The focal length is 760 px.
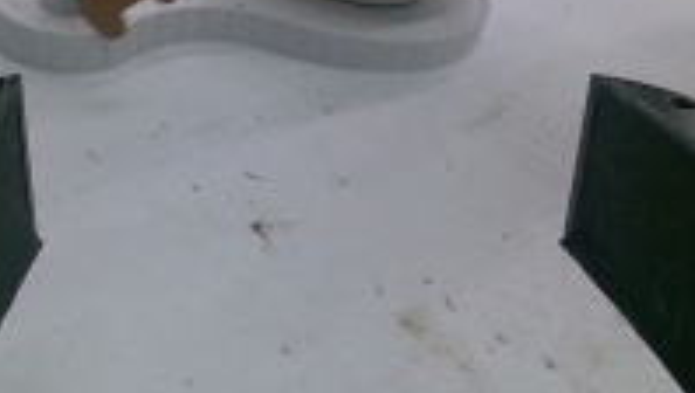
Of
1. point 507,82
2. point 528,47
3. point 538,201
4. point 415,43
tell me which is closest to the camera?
point 538,201

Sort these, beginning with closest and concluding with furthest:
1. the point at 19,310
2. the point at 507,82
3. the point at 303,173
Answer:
the point at 19,310, the point at 303,173, the point at 507,82

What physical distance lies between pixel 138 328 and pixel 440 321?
8.6 cm

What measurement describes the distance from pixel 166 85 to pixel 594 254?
0.661 ft

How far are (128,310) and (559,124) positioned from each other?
212 mm

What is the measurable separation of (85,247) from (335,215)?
8.0 centimetres

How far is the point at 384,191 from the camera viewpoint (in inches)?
10.43

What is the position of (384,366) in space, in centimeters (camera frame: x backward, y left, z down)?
(-20.7, -0.9, 4.4)

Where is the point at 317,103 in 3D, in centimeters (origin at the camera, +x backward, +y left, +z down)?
(-29.6, 1.2, -3.6)

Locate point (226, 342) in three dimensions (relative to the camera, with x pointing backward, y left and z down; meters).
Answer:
(-0.197, 0.031, 0.037)

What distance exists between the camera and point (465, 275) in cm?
24.4

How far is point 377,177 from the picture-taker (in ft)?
0.888

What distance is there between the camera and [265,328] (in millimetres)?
204

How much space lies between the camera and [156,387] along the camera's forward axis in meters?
0.180

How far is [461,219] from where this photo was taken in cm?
26.6

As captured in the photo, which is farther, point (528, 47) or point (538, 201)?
point (528, 47)

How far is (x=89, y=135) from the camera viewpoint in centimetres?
24.2

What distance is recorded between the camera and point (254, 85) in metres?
0.294

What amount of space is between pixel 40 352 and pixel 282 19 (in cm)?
18.1

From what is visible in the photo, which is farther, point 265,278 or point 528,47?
point 528,47

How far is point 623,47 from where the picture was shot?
1.396ft

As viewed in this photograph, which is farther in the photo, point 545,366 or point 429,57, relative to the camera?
point 429,57

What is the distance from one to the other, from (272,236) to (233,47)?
0.366ft
